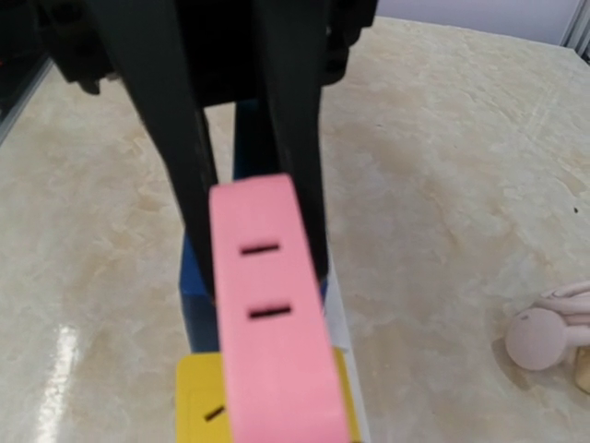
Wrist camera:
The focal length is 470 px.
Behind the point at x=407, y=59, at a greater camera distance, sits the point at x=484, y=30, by 152 millimeters.
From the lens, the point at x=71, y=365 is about 237 millimeters away.
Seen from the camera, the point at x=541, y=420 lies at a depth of 241 millimeters.
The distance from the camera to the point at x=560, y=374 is 263 millimeters.
